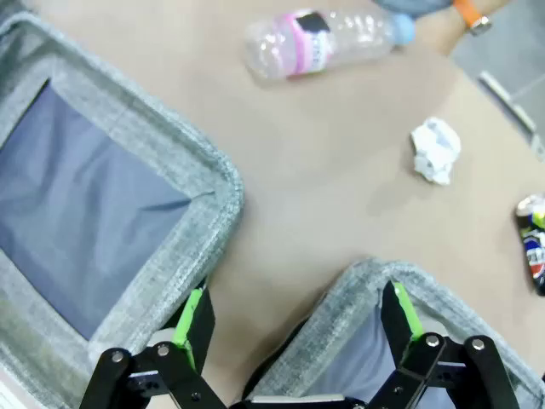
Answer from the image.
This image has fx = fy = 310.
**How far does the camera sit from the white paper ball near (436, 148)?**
26 cm

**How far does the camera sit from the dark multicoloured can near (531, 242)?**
26 cm

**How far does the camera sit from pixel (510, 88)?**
133 cm

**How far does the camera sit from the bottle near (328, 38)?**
23 cm

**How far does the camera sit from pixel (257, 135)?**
26 cm

